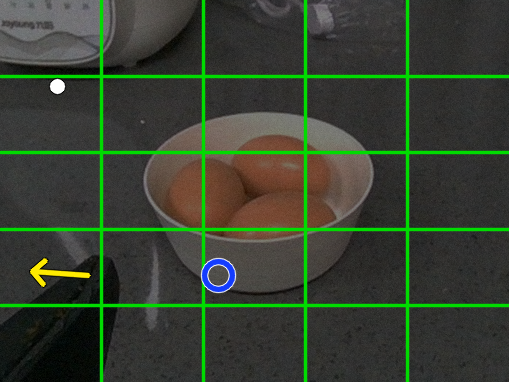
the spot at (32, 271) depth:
317 millimetres.
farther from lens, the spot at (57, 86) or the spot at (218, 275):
The spot at (57, 86).
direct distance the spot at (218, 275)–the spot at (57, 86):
298 millimetres.
